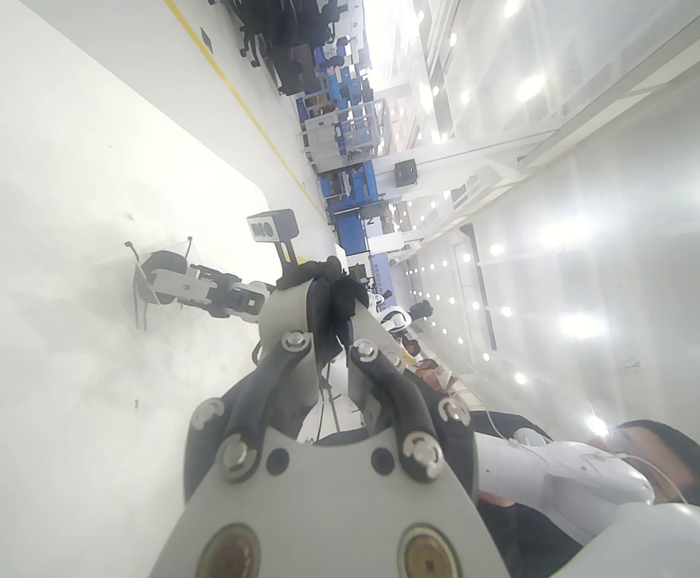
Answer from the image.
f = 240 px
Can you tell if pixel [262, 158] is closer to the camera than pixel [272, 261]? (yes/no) no
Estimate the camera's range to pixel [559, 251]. 13.1 feet
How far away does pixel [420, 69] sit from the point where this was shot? 16.3 feet
